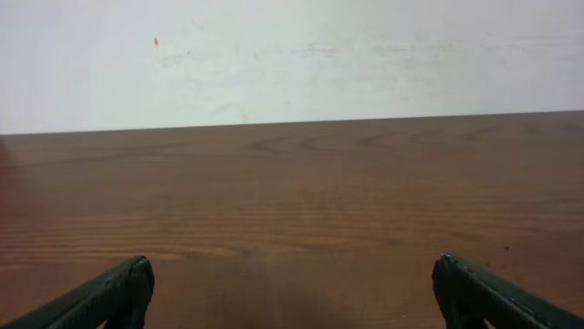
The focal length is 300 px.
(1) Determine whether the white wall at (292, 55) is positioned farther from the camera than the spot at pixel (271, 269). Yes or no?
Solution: Yes
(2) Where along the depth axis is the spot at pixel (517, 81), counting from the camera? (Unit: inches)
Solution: About 23.2 in
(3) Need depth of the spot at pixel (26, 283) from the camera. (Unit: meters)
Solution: About 0.284 m
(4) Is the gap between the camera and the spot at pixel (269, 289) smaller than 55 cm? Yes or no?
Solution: Yes
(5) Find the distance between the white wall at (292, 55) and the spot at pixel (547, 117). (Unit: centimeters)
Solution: About 56.0 cm
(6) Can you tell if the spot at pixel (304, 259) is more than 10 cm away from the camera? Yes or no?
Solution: Yes
